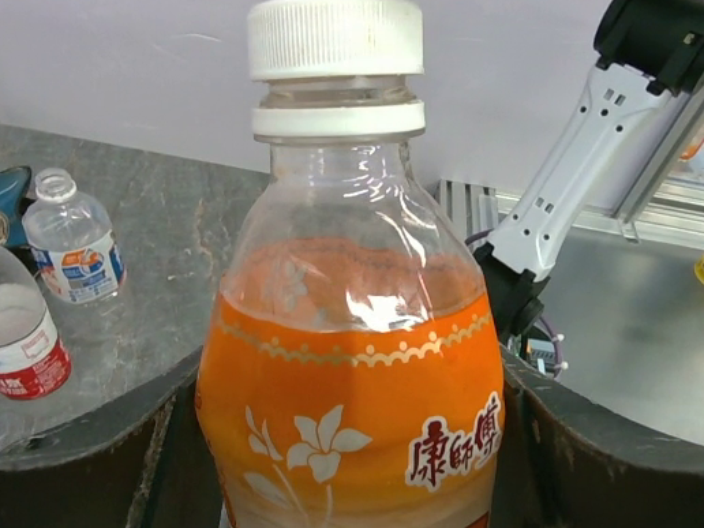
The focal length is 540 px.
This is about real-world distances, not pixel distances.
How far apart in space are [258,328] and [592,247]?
0.79m

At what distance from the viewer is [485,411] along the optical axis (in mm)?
88

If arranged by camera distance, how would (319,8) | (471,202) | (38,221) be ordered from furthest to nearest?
(471,202) > (38,221) > (319,8)

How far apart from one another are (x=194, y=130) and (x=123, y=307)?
33.3 centimetres

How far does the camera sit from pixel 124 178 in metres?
0.76

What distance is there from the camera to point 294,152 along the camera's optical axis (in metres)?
0.09

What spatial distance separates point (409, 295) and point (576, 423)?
34 mm

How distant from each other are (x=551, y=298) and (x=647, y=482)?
68.5 cm

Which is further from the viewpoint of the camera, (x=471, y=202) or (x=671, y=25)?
(x=471, y=202)

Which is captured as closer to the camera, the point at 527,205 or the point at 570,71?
the point at 527,205

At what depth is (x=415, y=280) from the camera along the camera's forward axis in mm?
85

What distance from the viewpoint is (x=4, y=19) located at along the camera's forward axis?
2.413ft

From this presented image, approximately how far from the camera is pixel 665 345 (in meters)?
0.67

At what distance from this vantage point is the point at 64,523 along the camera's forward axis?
58mm

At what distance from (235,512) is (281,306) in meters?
0.04

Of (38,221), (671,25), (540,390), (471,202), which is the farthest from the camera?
(471,202)

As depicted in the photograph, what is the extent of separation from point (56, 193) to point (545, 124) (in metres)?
0.62

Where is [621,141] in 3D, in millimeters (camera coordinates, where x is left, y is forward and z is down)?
(-226, 443, -103)

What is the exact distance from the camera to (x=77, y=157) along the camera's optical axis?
773 millimetres

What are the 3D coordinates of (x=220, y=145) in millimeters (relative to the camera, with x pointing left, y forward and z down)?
(204, 833, -184)

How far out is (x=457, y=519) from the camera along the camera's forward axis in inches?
3.56

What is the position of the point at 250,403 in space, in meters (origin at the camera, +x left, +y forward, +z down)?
(0.016, 0.084, 0.022)

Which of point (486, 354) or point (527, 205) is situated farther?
point (527, 205)
